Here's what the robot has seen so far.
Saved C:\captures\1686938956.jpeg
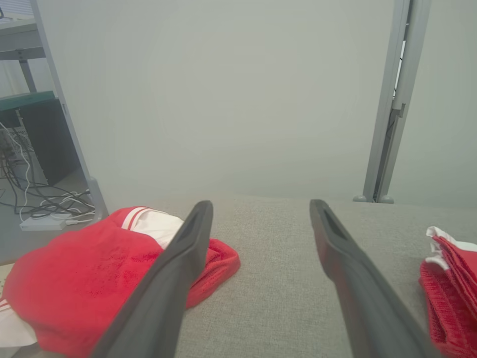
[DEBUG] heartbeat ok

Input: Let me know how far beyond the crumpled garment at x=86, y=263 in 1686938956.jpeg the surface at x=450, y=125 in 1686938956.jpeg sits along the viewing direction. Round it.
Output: 32cm
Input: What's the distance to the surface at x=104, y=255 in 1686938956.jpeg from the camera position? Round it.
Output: 25cm
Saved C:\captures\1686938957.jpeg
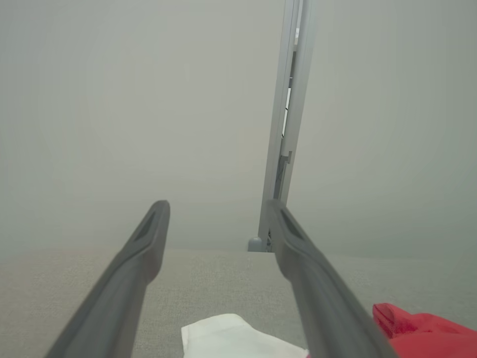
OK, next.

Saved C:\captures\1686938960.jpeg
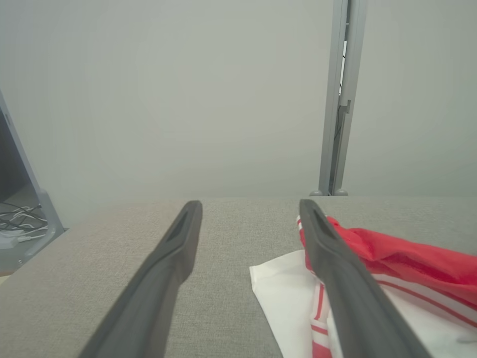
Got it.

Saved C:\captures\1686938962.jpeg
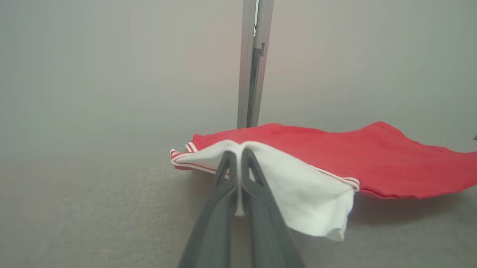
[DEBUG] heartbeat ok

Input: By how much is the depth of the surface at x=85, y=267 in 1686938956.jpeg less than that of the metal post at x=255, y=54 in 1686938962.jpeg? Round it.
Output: 34cm
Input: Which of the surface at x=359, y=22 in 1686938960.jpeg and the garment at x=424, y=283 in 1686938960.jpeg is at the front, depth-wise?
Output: the garment at x=424, y=283 in 1686938960.jpeg
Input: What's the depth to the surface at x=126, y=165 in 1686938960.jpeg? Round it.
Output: 80cm
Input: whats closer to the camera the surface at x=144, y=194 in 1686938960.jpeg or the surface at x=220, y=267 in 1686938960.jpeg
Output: the surface at x=220, y=267 in 1686938960.jpeg
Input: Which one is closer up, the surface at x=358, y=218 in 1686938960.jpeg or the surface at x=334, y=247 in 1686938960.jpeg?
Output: the surface at x=334, y=247 in 1686938960.jpeg
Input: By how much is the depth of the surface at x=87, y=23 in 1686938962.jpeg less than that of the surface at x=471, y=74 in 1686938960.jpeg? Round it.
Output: 9cm
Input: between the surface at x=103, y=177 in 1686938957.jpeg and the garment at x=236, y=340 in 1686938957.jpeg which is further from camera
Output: the surface at x=103, y=177 in 1686938957.jpeg
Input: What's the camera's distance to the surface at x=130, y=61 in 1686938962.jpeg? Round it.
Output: 53cm
